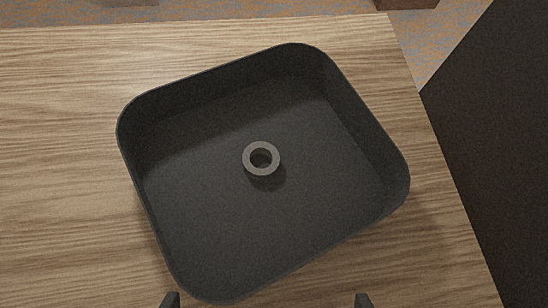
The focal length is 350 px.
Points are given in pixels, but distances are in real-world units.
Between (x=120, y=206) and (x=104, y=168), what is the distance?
6.0cm

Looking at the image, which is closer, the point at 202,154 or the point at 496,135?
the point at 202,154

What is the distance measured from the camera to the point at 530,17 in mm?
616

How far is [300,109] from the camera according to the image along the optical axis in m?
0.541

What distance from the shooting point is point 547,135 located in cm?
60.7

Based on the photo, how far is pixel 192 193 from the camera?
0.466 metres

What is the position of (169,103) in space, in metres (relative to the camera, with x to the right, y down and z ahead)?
(-0.145, -0.070, 0.484)

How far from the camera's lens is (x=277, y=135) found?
51.7 centimetres

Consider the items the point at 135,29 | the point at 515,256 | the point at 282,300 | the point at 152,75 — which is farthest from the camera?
the point at 515,256

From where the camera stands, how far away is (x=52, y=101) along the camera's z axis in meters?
0.506

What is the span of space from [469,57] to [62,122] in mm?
798

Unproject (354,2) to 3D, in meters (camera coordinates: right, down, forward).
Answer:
(0.402, -0.759, 1.751)

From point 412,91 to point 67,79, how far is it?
21.47 inches

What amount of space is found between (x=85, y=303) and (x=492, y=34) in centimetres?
83.0

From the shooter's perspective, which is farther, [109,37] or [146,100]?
[109,37]

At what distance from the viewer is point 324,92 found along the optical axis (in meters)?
0.548

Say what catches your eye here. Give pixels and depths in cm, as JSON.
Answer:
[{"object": "bin", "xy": [241, 212], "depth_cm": 46.1}]

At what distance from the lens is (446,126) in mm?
868
